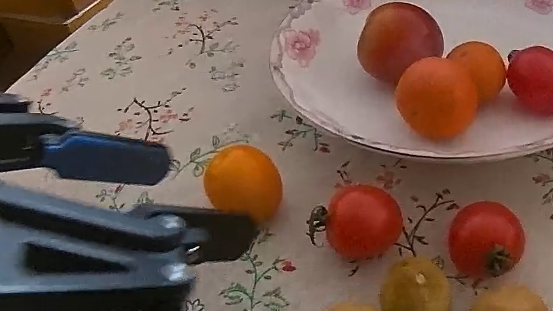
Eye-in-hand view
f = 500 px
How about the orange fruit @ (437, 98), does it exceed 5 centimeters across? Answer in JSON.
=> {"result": false}
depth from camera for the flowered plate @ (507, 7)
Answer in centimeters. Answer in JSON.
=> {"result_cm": 27.2}
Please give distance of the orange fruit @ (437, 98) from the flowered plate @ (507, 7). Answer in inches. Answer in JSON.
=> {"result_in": 4.7}
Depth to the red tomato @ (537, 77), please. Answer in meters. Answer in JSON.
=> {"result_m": 0.208}
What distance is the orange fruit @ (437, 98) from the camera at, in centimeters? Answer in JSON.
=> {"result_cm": 20.2}
